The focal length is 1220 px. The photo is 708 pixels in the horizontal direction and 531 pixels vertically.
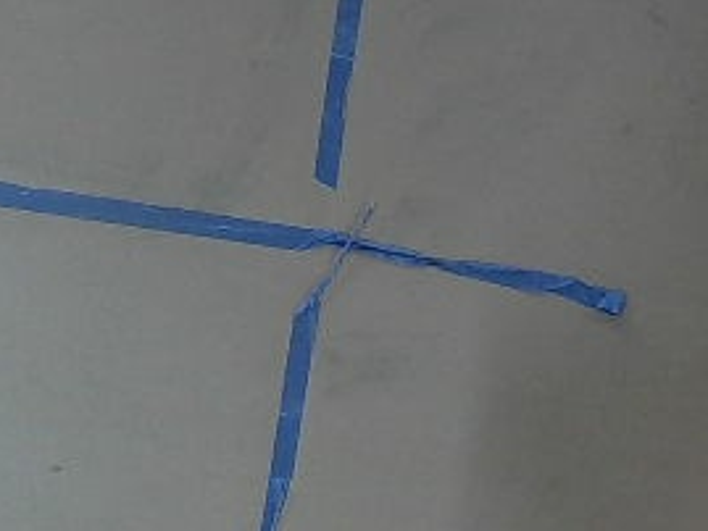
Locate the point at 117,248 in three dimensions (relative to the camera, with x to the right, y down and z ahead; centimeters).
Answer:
(-9.8, -0.7, 50.8)

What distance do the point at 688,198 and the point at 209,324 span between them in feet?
0.699

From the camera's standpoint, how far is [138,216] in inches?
20.02

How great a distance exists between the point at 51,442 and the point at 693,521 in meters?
0.280

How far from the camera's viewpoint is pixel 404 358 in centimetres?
52.1

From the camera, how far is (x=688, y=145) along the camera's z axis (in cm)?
53.2

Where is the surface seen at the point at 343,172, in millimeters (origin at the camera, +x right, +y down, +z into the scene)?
(-4, -39, 517)

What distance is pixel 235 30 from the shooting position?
1.680ft

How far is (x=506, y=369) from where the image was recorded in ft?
1.724

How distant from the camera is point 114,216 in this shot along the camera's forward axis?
1.665ft

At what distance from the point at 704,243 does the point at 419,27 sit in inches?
6.07

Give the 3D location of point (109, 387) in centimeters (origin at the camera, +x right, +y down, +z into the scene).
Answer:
(-10.2, 5.1, 50.8)

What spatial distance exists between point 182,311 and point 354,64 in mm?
125

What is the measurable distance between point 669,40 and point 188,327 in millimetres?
239

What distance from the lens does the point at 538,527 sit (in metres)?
0.528

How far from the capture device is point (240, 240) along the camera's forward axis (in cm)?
51.3

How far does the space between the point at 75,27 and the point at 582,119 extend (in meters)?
0.215

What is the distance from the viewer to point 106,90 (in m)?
0.507
